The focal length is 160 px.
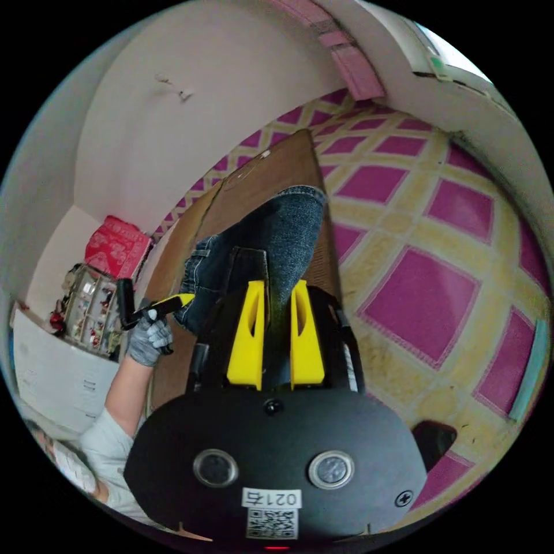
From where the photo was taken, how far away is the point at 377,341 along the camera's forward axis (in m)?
0.27

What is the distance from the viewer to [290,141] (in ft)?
3.62

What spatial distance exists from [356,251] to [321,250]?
0.10m

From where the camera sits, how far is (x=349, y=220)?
0.43 meters

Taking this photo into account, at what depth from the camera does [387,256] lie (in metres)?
0.33

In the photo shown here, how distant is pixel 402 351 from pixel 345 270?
0.22m

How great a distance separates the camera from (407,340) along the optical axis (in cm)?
23.6

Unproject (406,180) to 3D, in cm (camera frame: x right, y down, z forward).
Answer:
(40.3, -31.8, 36.2)

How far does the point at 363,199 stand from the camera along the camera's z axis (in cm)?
43.1

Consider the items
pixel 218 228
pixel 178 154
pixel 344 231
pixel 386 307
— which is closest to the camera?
pixel 386 307

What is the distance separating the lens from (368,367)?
0.841 feet

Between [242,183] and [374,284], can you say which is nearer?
[374,284]

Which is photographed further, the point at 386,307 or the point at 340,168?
the point at 340,168

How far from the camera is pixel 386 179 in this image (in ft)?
1.35

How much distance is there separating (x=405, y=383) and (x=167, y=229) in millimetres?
3541

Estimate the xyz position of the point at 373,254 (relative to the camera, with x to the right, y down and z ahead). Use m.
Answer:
(0.225, -0.066, 0.350)

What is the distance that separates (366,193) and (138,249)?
12.249 ft

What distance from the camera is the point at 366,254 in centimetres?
35.9

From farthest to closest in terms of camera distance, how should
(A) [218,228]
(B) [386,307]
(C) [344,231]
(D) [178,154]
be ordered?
(D) [178,154] → (A) [218,228] → (C) [344,231] → (B) [386,307]

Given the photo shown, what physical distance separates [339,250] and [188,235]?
1417 millimetres

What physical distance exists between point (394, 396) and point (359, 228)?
0.40 meters

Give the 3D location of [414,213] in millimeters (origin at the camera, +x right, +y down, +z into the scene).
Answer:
(355, -179, 317)
